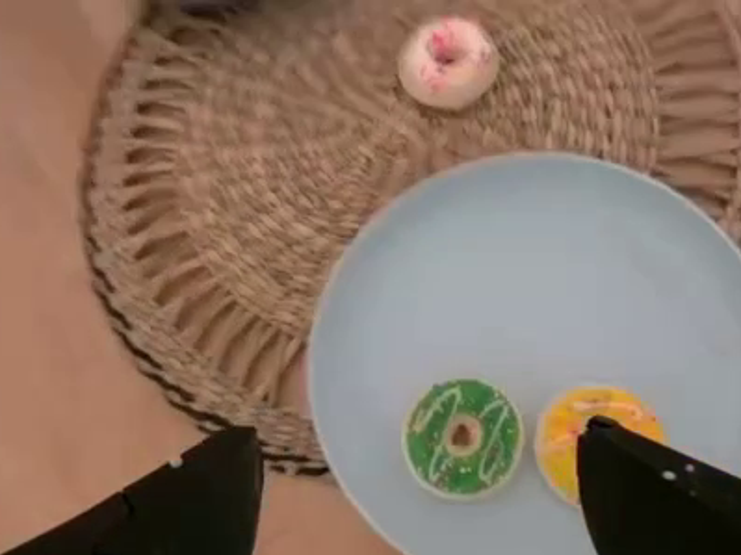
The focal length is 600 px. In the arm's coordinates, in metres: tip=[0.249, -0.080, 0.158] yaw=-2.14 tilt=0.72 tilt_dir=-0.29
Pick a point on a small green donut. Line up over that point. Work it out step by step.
Small green donut: pixel (461, 440)
Going straight down, the gripper lands at: (471, 493)
Offset right in the image ≈ -0.003 m
Offset up in the image ≈ 0.021 m
Image right, in the arm's axes = (cos(yaw), sin(yaw)) = (cos(-2.14), sin(-2.14)) = (-0.539, -0.842)
Image up, in the arm's axes = (-sin(yaw), cos(yaw)) = (0.842, -0.539)
Move = offset right × image right + offset up × image up = -0.003 × (-0.539, -0.842) + 0.021 × (0.842, -0.539) = (0.019, -0.009) m
Goal = tip + move = (0.249, -0.080) + (0.019, -0.009) = (0.268, -0.089) m
Distance to move = √(0.019² + (-0.009)²) = 0.021 m
Lined up to begin with (within 0.02 m)? 0.021 ≥ 0.02, so no
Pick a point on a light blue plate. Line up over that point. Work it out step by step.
Light blue plate: pixel (545, 260)
Going straight down, the gripper lands at: (471, 493)
Offset right in the image ≈ 0.037 m
Offset up in the image ≈ 0.101 m
Image right, in the arm's axes = (cos(yaw), sin(yaw)) = (cos(-2.14), sin(-2.14)) = (-0.539, -0.842)
Image up, in the arm's axes = (-sin(yaw), cos(yaw)) = (0.842, -0.539)
Move = offset right × image right + offset up × image up = 0.037 × (-0.539, -0.842) + 0.101 × (0.842, -0.539) = (0.065, -0.086) m
Goal = tip + move = (0.249, -0.080) + (0.065, -0.086) = (0.314, -0.166) m
Distance to move = √(0.065² + (-0.086)²) = 0.108 m
Lined up to begin with (within 0.02 m)? 0.108 ≥ 0.02, so no
